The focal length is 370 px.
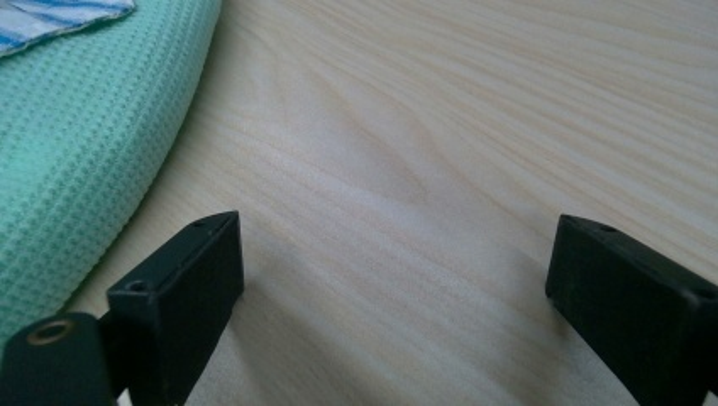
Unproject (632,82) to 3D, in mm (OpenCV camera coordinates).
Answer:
(104, -46, 139)

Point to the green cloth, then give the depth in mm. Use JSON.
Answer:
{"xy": [77, 144], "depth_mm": 91}

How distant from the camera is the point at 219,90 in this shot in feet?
0.452

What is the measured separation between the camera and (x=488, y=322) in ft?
0.321

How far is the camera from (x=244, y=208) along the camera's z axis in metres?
0.114

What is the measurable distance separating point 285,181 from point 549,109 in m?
0.098

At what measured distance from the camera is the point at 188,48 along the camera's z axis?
0.394ft

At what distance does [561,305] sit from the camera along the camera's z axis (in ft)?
0.304

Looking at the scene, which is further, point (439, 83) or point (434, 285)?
point (439, 83)

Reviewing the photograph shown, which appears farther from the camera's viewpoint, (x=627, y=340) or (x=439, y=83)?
(x=439, y=83)

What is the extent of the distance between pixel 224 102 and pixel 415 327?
102mm

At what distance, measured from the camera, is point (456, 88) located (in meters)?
0.138

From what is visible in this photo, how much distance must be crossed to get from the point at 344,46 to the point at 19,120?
0.351 ft

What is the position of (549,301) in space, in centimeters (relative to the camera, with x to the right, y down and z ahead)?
(5.2, 2.7, 10.0)

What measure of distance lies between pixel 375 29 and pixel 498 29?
0.170ft

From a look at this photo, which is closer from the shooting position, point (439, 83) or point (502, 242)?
point (502, 242)

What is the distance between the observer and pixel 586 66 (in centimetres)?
14.3

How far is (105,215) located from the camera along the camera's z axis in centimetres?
9.3
